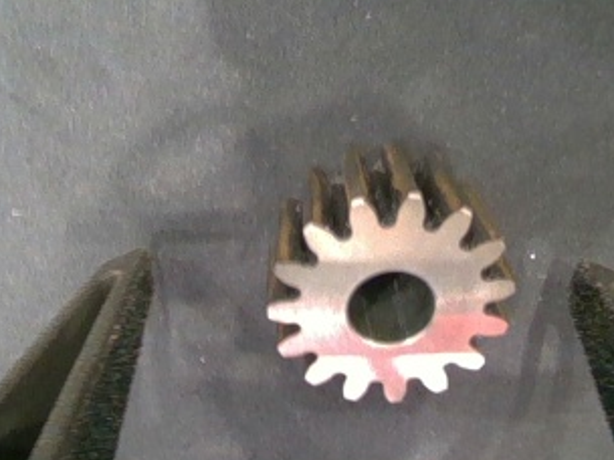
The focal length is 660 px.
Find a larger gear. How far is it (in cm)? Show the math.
Position in the image: (390, 267)
Edges: (275, 256), (508, 297)
Span in the image = √((508 − 275)² + (297 − 256)²) = 237 px
Actual span ≈ 4.1 cm
Depth = focal length × actual span / span in the image = 660 × 4.1 / 237 = 11.4 cm
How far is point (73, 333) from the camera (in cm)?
10.0
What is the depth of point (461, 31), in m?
0.115
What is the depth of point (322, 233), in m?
0.107
